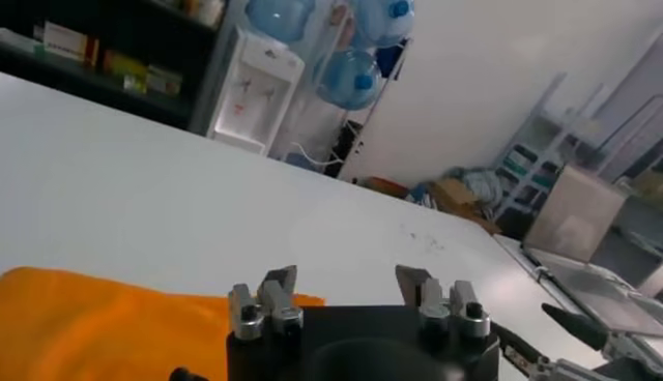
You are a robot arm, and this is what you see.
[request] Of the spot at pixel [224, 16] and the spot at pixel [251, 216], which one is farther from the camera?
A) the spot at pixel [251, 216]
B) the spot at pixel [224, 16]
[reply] B
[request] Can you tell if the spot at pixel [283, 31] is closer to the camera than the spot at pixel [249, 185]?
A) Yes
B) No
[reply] B
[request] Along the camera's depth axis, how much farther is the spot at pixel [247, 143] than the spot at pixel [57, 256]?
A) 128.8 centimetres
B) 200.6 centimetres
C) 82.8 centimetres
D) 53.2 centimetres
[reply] A
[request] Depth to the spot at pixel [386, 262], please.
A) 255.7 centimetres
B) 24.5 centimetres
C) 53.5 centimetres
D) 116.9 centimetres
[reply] C
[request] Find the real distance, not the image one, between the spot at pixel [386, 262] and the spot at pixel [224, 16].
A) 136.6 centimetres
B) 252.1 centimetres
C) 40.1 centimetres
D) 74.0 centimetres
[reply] A
